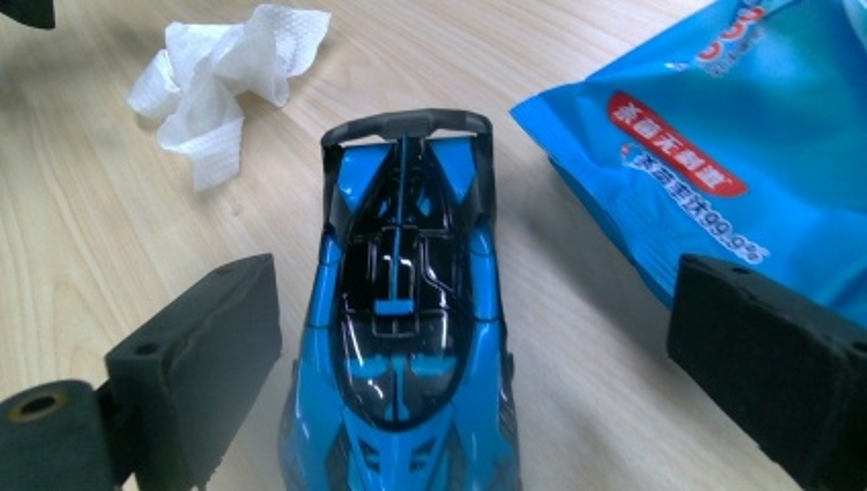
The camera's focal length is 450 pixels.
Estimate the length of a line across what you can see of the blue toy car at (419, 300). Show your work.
True size ≈ 6.1 cm
Edges: (311, 300), (499, 300)
Apparent size = 499 - 311 = 188 px
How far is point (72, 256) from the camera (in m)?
0.204
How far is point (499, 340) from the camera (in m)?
0.134
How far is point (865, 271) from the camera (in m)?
0.112
